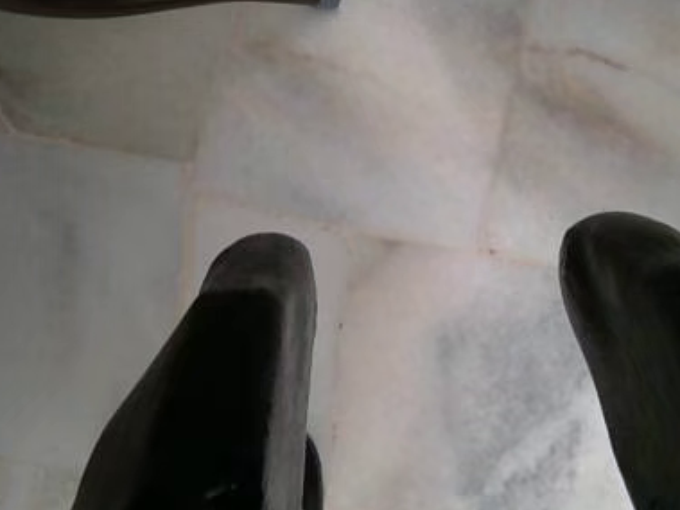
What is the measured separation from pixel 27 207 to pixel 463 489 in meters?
0.465

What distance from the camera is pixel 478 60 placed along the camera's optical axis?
0.683 m

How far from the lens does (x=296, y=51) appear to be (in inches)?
26.78

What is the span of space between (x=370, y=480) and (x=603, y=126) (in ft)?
1.280

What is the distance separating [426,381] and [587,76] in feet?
1.065

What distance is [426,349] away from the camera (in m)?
0.661

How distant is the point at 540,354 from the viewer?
0.662 metres

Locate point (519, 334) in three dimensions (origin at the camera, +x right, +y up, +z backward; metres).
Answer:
(0.165, -0.072, -0.663)

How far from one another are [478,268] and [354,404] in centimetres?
16.6

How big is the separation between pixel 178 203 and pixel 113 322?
0.394ft

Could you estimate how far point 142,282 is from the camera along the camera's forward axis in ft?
2.170

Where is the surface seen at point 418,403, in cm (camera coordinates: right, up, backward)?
(7.3, -13.2, -65.8)

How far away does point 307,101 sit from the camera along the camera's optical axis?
677 mm

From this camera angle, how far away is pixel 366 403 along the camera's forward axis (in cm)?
65.7

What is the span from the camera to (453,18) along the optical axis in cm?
68.6

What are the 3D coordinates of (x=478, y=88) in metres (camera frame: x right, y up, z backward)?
(0.132, 0.156, -0.681)

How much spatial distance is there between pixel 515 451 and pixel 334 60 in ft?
1.289

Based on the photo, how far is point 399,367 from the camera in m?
0.660
